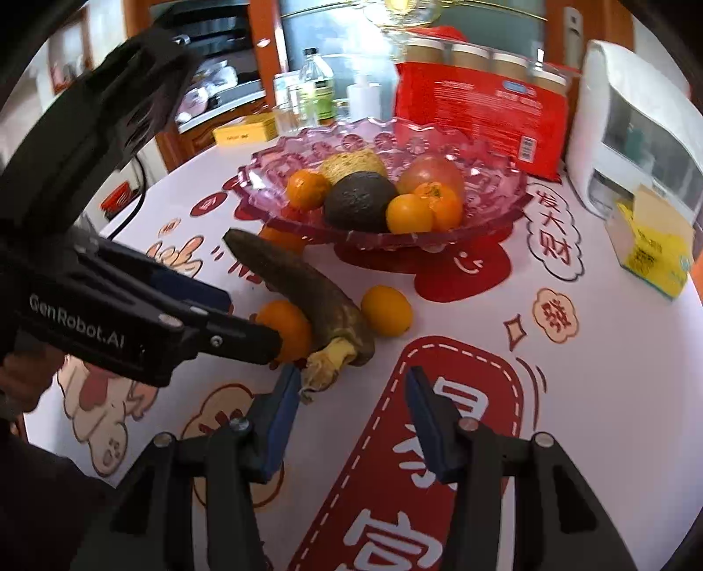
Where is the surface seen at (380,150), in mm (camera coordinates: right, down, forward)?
(36, -197, 308)

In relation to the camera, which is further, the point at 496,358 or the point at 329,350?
the point at 496,358

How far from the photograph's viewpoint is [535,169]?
314 millimetres

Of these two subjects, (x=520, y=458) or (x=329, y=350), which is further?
(x=329, y=350)

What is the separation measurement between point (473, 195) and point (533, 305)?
125 mm

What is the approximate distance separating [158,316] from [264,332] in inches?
2.36

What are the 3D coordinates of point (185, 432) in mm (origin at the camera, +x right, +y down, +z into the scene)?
(-116, 90, 145)

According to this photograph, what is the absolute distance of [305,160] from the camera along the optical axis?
284 mm

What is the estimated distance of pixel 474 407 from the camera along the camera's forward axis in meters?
0.146

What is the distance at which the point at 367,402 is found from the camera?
156mm

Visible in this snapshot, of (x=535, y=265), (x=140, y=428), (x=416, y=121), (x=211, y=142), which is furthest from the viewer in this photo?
(x=211, y=142)

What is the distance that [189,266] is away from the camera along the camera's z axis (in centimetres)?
24.8

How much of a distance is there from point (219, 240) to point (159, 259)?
0.090 meters

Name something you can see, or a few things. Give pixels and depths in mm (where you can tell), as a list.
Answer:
- brown overripe banana (303, 281): 170 mm
- white appliance (633, 132)
- pink glass fruit bowl (492, 211)
- small yellow-orange fruit (387, 310): 166 mm
- red packet (479, 119): 291 mm
- yellow box (655, 251)

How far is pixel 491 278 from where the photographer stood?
0.208m

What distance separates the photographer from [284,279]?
0.173m

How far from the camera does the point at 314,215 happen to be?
245 mm

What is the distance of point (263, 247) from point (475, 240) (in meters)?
0.192
